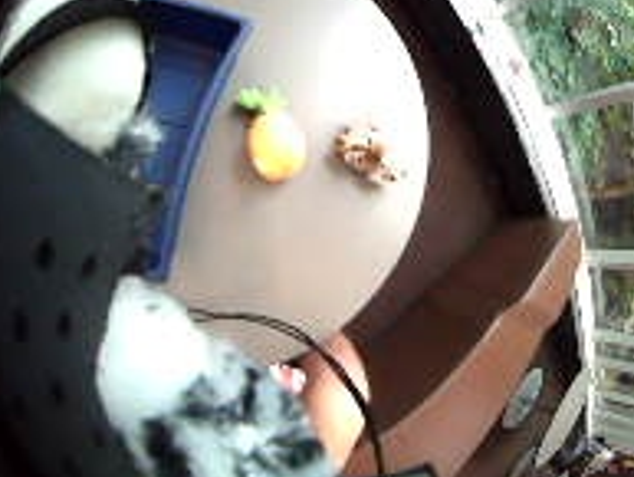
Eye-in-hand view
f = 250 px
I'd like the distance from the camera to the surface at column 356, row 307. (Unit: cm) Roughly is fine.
roughly 49 cm
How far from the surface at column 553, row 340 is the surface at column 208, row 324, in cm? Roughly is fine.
roughly 263 cm
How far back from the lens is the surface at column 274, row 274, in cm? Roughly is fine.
roughly 45 cm
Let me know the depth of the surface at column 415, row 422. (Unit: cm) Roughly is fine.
roughly 60 cm
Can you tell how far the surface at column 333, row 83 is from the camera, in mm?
roughly 441 mm
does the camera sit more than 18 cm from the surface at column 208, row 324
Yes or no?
yes
